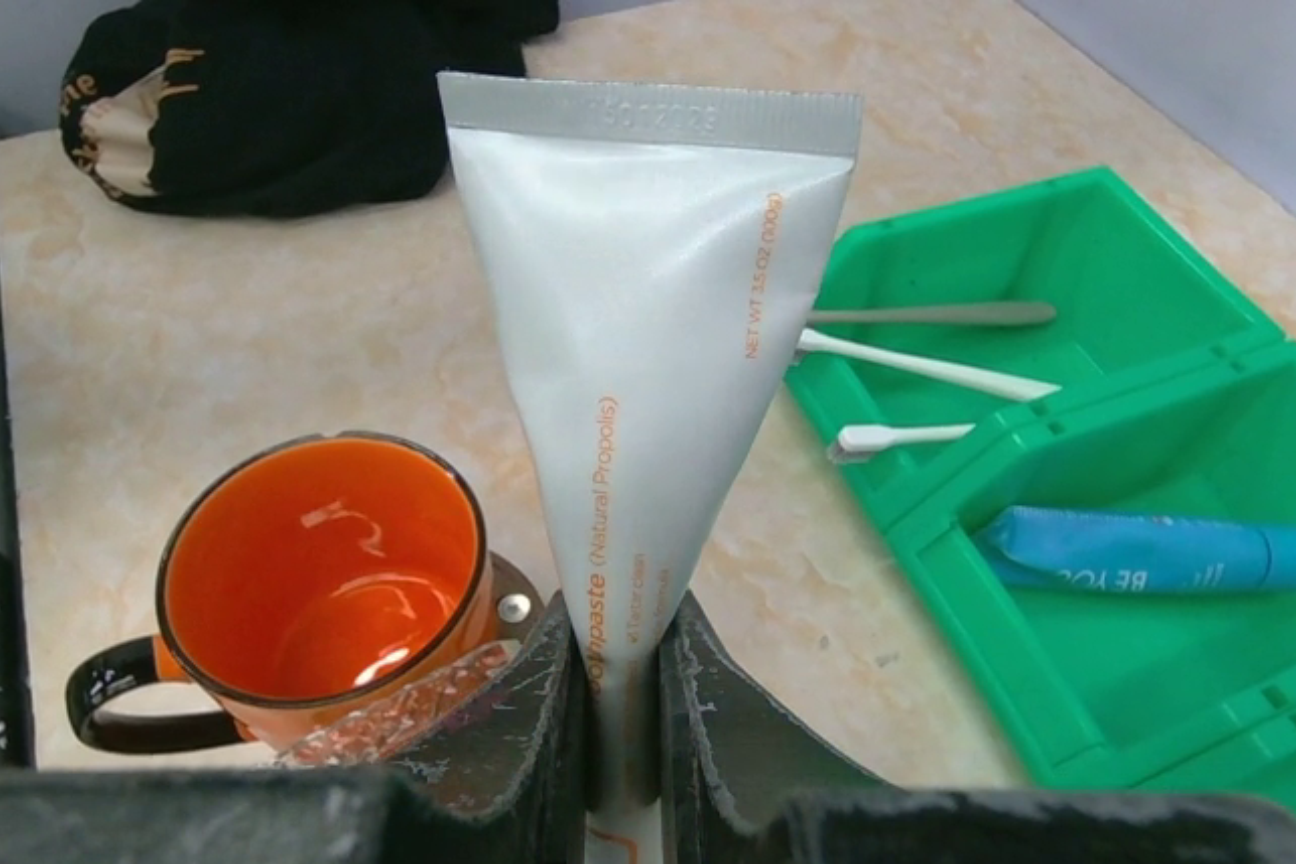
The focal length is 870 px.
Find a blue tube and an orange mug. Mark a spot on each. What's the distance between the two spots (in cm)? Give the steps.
Blue tube: at (1101, 552), depth ≈ 34.8 cm
Orange mug: at (335, 585), depth ≈ 30.3 cm
Difference across the image ≈ 29.1 cm
Depth difference = 34.8 - 30.3 = 4.5 cm
Distance = √(difference across the image² + depth difference²) = √(29.1² + 4.5²) = 29.4 cm
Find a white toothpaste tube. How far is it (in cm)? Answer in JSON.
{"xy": [650, 192], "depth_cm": 10.0}
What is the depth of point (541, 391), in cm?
10.6
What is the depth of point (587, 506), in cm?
10.7
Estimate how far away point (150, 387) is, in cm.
41.8
